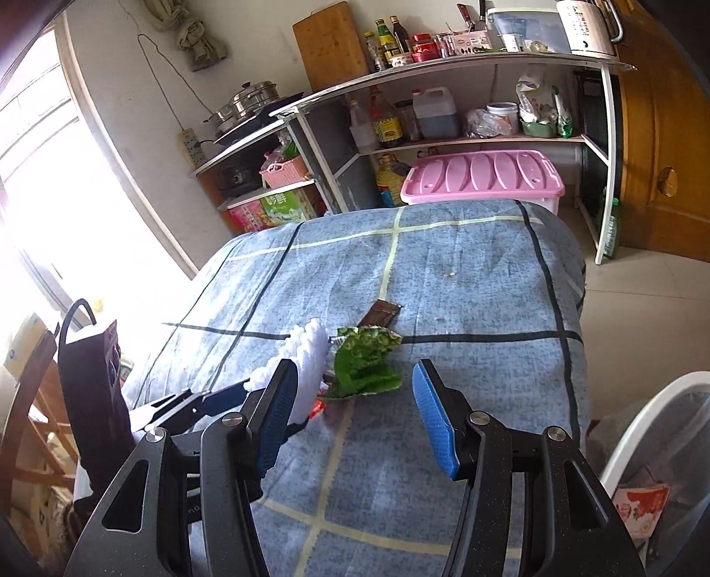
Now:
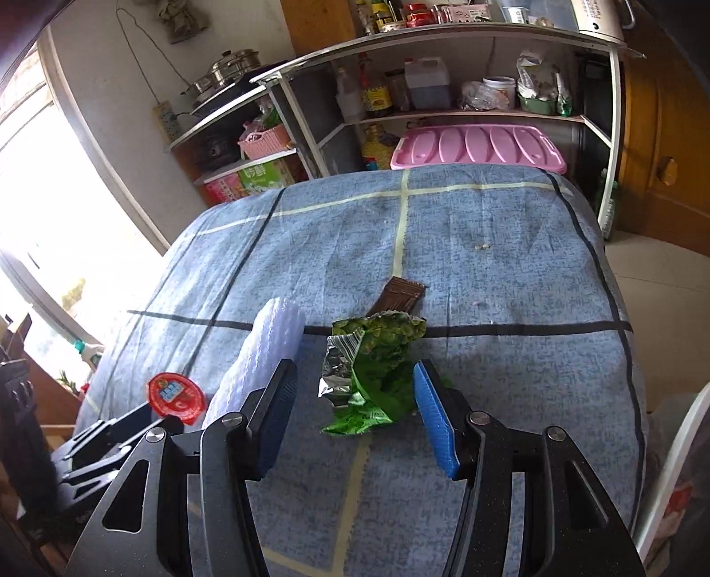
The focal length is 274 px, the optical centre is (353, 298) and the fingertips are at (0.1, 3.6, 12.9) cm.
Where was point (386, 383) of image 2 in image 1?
[363, 375]
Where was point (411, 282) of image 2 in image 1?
[391, 304]
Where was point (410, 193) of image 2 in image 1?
[400, 231]
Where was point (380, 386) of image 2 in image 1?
[358, 373]
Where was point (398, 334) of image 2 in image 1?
[374, 341]
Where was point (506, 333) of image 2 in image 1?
[457, 341]
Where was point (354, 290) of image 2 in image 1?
[349, 309]
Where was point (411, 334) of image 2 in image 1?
[386, 344]
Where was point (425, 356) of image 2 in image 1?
[395, 357]
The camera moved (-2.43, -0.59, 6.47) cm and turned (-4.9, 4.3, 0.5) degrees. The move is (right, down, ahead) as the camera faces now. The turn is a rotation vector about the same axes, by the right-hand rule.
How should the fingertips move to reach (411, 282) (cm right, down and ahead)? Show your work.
Match in image 1: (391, 304)
Lens distortion: small
With the camera's turn undone = (391, 304) rotated by (4.9, -4.3, -0.5) degrees = (370, 280)
Disparity in x = 370 − 411 = -41 px
Pixels from centre = 370 − 353 = 17 px
Depth = (focal length × move right − pixels from centre × move ahead) / disparity = (274 × (-2.43) − 17 × 6.47) / (-41) = (-665.82 − 109.99) / (-41) = -775.81 / (-41) = 18.9 cm
Right of the camera = (x − centre x) × depth / focal length = (411 − 353) × 18.9 / 274 = 4.0 cm
Down from the camera = (y − centre y) × depth / focal length = (282 − 298) × 18.9 / 274 = -1.1 cm
Offset = (right, down, depth) − fingertips = (4.0, -1.1, 18.9) − (0.1, 3.6, 12.9) = (3.9, -4.7, 6.0) cm
Between the fingers? no
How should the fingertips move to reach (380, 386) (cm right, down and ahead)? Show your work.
Match in image 1: (358, 373)
Lens distortion: small
With the camera's turn undone = (358, 373) rotated by (4.9, -4.3, -0.5) degrees = (338, 348)
Disparity in x = 338 − 380 = -42 px
Pixels from centre = 338 − 353 = -15 px
Depth = (focal length × move right − pixels from centre × move ahead) / disparity = (274 × (-2.43) − (-15) × 6.47) / (-42) = (-665.82 − (-97.05)) / (-42) = -568.77 / (-42) = 13.5 cm
Right of the camera ≈ 1.4 cm
Down from the camera ≈ 4.5 cm
Offset = (right, down, depth) − fingertips = (1.4, 4.5, 13.5) − (0.1, 3.6, 12.9) = (1.3, 0.9, 0.6) cm
Between the fingers? yes
